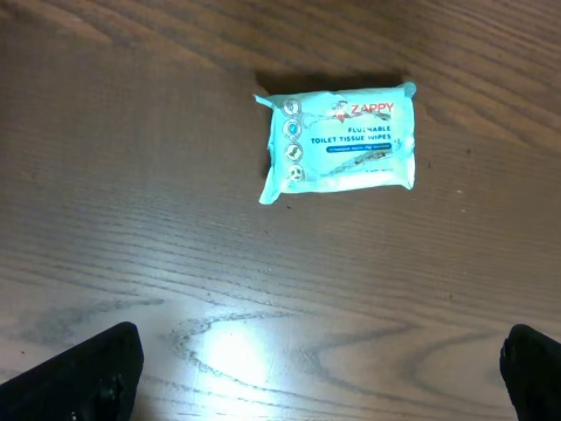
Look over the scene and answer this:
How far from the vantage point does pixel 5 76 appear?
0.890 ft

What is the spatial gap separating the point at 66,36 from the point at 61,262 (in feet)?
0.52

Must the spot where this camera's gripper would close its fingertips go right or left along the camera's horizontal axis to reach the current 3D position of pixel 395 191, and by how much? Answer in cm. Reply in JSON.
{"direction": "right", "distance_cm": 8.9}

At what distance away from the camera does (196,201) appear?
299 mm

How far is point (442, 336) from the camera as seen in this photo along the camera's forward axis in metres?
0.34

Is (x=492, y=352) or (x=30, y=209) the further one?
(x=492, y=352)

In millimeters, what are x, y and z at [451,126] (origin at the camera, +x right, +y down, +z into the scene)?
(146, -72, 311)

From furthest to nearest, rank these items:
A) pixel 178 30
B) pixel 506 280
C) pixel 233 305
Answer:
1. pixel 506 280
2. pixel 233 305
3. pixel 178 30

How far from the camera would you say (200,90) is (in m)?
0.28

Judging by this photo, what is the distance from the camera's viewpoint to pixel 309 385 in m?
0.34

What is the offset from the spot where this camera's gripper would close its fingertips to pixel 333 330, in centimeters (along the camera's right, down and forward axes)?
(3.8, 7.2, 23.6)

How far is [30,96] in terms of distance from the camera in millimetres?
275

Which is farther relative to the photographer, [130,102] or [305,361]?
[305,361]

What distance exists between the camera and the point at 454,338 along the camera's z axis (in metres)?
0.35

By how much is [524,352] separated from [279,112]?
216 millimetres

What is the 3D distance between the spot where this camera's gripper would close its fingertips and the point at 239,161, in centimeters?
21.8

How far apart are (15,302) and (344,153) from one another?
0.26 meters

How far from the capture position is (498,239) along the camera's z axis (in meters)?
0.33

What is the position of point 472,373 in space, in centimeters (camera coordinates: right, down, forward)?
(19.0, 16.2, 35.6)

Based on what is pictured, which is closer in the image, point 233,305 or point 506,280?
point 233,305

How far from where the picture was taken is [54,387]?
74 millimetres

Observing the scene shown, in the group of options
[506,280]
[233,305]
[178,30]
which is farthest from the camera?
[506,280]

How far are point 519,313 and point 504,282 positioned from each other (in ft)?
0.13

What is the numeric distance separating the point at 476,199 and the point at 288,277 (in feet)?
0.60

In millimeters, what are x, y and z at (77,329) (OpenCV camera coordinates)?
(-154, 91, 306)

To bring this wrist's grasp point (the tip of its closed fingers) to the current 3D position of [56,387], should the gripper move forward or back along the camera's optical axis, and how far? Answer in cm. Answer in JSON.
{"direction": "back", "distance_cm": 2.1}

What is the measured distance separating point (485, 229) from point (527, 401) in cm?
28.6
